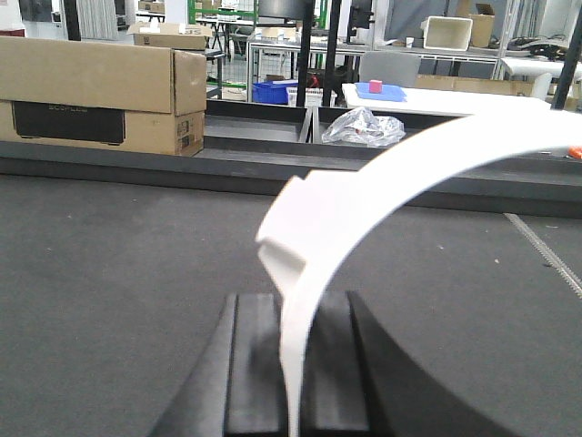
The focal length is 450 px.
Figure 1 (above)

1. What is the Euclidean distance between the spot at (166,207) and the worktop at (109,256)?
198 mm
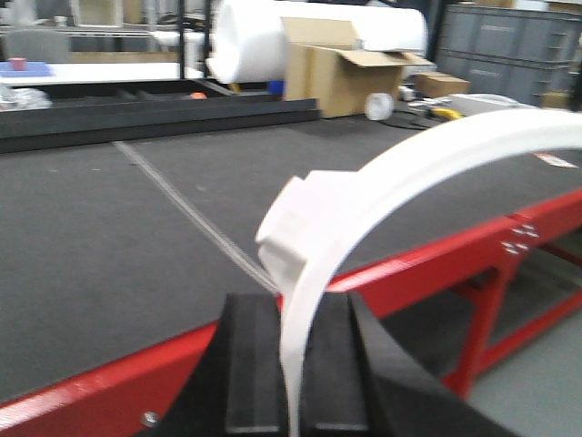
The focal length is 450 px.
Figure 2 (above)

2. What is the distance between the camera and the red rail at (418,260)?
811 mm
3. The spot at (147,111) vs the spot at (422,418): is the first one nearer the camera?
no
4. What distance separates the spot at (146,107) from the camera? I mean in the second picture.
1381 mm
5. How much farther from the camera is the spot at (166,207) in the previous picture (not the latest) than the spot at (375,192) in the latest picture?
821 mm
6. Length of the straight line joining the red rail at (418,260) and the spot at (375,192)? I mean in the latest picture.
740 mm
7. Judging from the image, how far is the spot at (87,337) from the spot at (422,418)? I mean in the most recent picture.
614 mm
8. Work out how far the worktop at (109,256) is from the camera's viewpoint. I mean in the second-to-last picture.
755 mm
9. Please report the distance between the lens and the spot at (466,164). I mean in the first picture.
95 mm
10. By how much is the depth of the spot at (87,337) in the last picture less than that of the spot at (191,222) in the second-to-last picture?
284 mm
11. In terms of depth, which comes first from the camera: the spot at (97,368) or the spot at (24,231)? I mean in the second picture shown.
the spot at (97,368)
